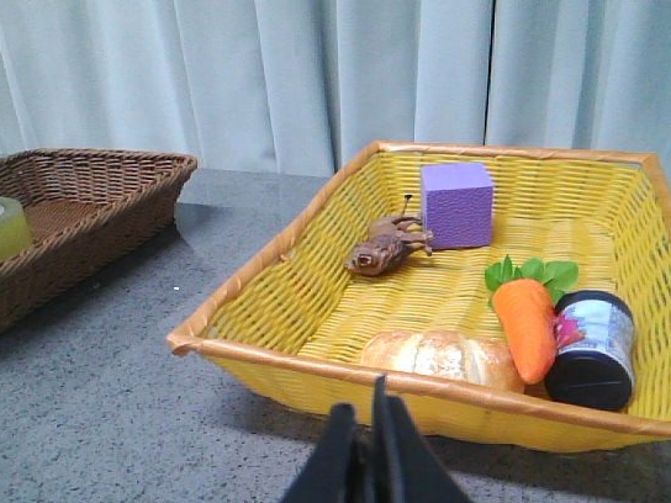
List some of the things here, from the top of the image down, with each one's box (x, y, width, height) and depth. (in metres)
- purple box: [422, 163, 71, 87], 0.546 m
- brown toy animal: [345, 215, 88, 61], 0.521 m
- orange toy carrot: [485, 255, 92, 130], 0.391 m
- black can: [545, 290, 90, 121], 0.342 m
- bread roll: [360, 329, 164, 63], 0.331 m

